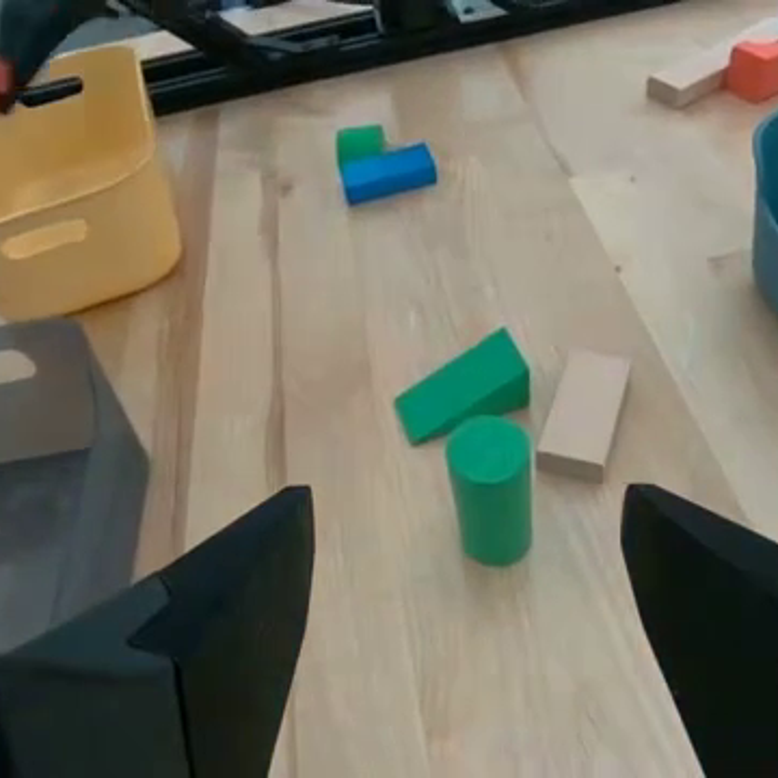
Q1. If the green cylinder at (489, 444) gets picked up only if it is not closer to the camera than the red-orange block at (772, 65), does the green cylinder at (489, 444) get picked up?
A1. no

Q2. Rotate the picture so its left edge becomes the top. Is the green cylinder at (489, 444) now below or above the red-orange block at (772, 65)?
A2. above

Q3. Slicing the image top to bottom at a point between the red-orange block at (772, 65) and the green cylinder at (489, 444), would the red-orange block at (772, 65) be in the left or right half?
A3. right

